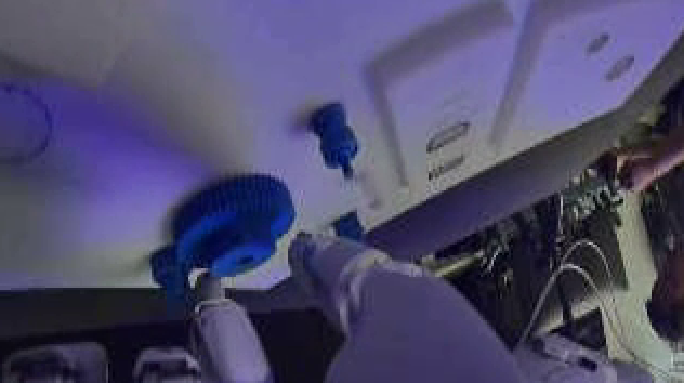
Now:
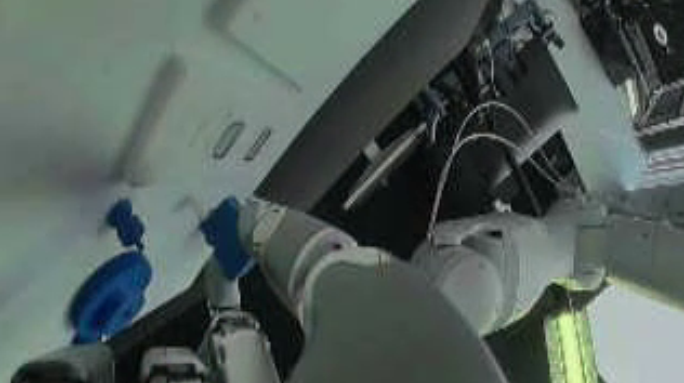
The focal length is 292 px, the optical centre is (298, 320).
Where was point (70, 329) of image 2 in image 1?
[162, 236]
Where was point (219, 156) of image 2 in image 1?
[422, 150]
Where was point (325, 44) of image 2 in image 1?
[535, 112]
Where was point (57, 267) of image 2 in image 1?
[233, 114]
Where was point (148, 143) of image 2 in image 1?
[431, 61]
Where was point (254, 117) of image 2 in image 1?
[464, 136]
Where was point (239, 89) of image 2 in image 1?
[486, 94]
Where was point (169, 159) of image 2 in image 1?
[416, 103]
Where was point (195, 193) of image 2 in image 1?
[369, 177]
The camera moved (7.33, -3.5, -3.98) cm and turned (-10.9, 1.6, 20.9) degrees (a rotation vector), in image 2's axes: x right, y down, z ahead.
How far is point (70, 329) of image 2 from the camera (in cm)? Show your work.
Match in image 1: (162, 236)
Lens distortion: too large to triangulate
Estimated depth ≈ 16.1 cm
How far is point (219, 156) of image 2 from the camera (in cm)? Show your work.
Match in image 1: (422, 150)
Lens distortion: too large to triangulate
Estimated depth ≈ 15.7 cm
